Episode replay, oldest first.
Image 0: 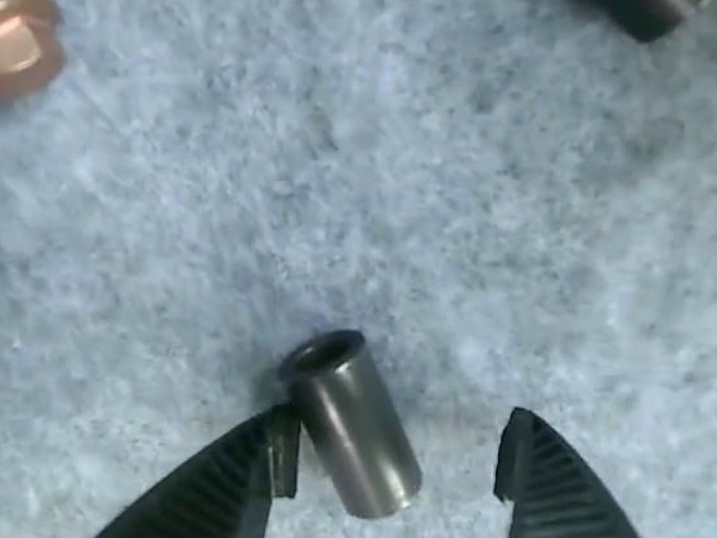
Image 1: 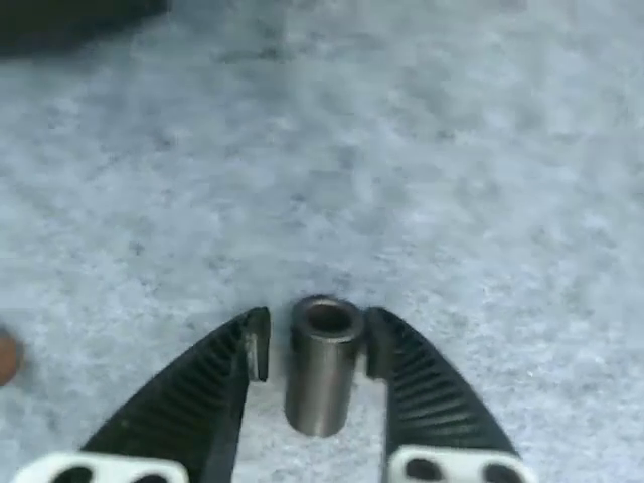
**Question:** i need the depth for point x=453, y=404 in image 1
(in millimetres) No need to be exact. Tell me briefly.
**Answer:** Maybe 90 mm.

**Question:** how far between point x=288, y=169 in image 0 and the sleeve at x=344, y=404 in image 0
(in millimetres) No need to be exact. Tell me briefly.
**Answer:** Straight line: 46 mm.

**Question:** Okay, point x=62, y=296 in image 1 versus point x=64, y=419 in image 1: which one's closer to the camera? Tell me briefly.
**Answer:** The nearer one is point x=62, y=296 in image 1.

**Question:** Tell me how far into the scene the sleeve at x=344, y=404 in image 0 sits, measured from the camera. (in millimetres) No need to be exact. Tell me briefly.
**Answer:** 113 mm or so.

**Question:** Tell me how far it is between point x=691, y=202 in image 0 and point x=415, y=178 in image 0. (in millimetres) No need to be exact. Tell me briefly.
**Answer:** Estimated: 58 mm.

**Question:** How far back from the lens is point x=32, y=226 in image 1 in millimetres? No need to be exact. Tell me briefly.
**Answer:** 108 mm from the camera.

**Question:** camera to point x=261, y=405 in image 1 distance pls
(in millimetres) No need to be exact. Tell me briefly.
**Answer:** About 136 mm.

